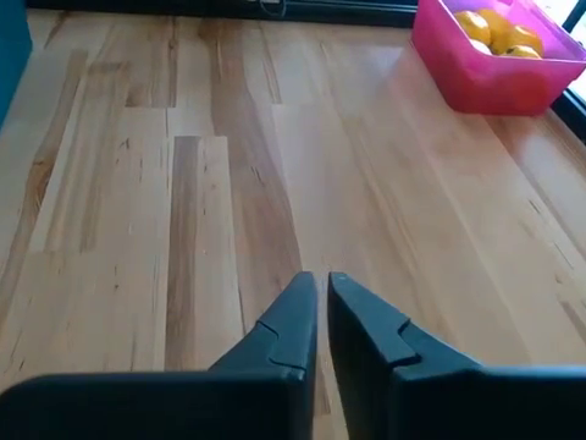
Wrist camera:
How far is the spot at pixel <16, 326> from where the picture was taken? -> 21.9 centimeters.
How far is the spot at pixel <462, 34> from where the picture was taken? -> 38.2 centimeters.
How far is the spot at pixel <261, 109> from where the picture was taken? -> 37.5 centimeters.
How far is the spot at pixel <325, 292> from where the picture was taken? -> 9.3 centimeters.
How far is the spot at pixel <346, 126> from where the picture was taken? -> 37.5 centimeters.
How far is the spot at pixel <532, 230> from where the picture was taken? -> 31.9 centimeters.
